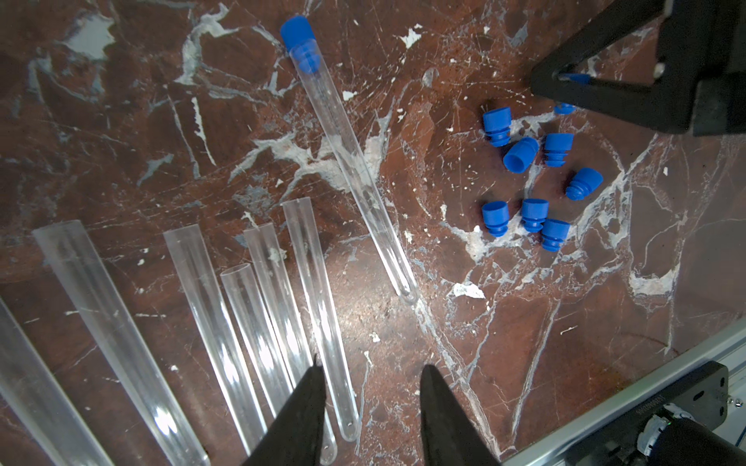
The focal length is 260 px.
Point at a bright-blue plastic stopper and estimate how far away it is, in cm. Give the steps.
Location: (534, 209)
Edges: (535, 199), (535, 232)
Size in the image = 232 − 199 = 33 px
Real size ≈ 2.2 cm
Distance = focal length × real size / size in the image = 260 × 2.2 / 33 = 17.3 cm
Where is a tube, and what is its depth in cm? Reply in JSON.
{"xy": [63, 240], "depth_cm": 12.4}
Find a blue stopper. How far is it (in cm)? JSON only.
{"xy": [586, 180], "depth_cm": 18.6}
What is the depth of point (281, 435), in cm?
6.5
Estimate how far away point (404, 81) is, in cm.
15.7
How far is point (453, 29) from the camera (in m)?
0.160
